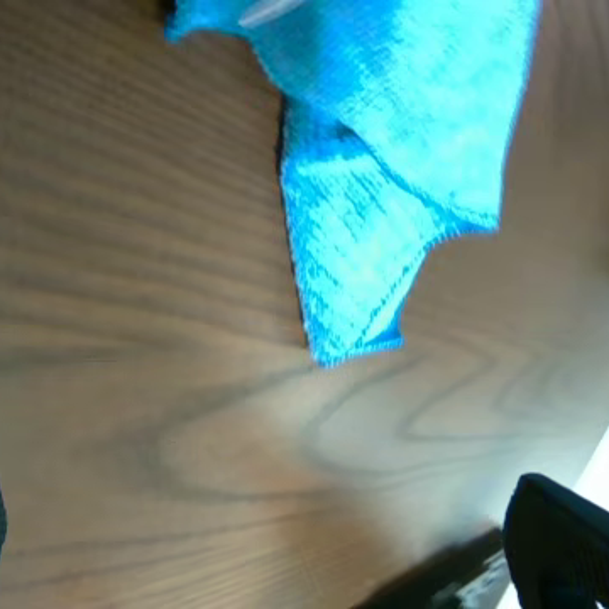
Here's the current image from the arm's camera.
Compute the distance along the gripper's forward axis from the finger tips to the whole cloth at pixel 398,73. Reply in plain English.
The approach-axis offset between the TCP and the whole cloth at pixel 398,73 is 9.0 cm.

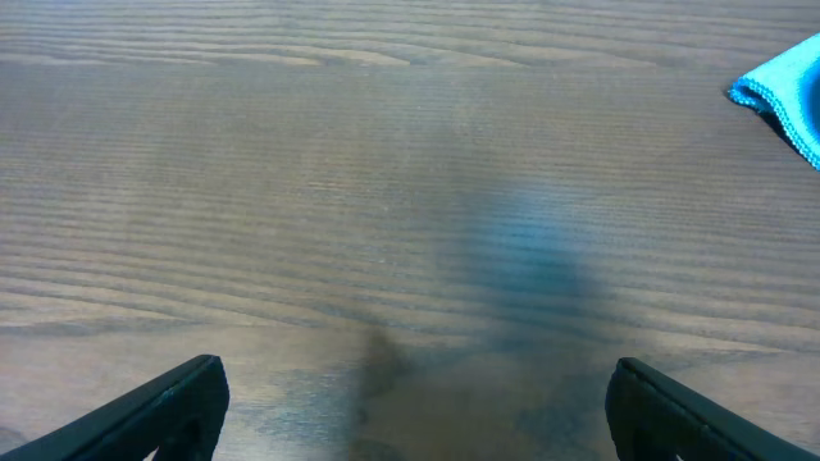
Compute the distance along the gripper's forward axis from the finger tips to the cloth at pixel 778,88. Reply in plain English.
The approach-axis offset between the TCP and the cloth at pixel 778,88 is 16.5 cm.

